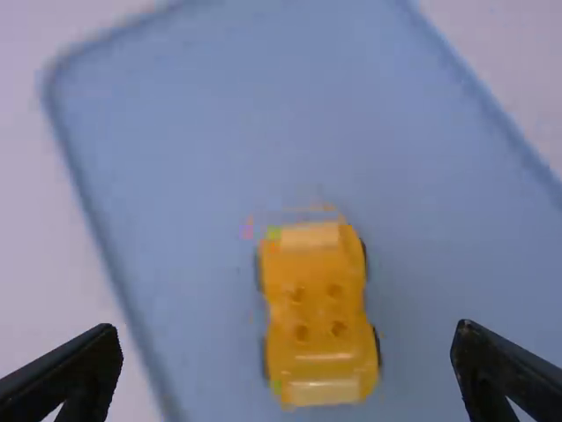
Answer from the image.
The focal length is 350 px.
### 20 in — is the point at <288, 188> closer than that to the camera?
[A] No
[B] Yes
B

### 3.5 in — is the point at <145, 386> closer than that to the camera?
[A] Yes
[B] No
B

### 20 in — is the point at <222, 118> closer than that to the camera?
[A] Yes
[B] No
A

